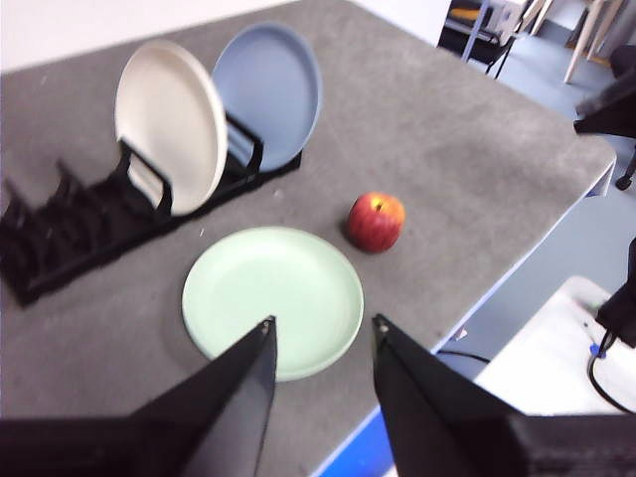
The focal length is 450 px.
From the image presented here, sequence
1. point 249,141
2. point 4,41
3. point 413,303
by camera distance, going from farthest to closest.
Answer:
1. point 4,41
2. point 249,141
3. point 413,303

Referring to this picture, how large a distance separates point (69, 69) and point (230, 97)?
1.053 ft

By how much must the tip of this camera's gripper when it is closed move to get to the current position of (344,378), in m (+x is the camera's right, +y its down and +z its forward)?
(0.020, 0.120, 0.344)

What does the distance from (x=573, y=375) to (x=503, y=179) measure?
335 mm

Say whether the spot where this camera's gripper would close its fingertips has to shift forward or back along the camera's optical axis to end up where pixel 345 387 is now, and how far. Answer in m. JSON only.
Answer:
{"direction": "forward", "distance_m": 0.338}

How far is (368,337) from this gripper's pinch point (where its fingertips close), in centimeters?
39.2

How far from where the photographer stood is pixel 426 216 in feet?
2.15

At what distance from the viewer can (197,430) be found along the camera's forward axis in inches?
2.82

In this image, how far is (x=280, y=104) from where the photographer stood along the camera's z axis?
62.0 cm

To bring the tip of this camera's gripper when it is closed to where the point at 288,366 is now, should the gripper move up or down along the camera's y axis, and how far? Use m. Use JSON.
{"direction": "down", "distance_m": 0.105}

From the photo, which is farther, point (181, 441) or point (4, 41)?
point (4, 41)

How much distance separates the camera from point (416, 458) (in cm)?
9.3

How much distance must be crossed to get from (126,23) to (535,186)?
0.77 metres

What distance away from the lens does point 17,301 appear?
1.565 ft

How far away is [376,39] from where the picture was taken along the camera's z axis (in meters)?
1.00

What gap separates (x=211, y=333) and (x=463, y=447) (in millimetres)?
437

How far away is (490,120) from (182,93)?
1.889 feet

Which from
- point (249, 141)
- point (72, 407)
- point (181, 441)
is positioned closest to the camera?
point (181, 441)

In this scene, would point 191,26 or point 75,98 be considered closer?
point 75,98

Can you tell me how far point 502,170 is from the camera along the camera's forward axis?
2.477 ft

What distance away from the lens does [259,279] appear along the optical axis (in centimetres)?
53.4

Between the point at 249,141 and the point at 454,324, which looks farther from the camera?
the point at 249,141

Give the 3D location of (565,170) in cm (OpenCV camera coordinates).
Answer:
(41.5, -11.9, 78.2)

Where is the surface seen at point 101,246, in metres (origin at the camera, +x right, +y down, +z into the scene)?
(-0.253, 0.009, 0.513)

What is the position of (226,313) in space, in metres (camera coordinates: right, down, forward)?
(-0.110, 0.083, 0.501)

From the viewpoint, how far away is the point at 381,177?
2.292 feet

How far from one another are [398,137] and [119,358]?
54.5 centimetres
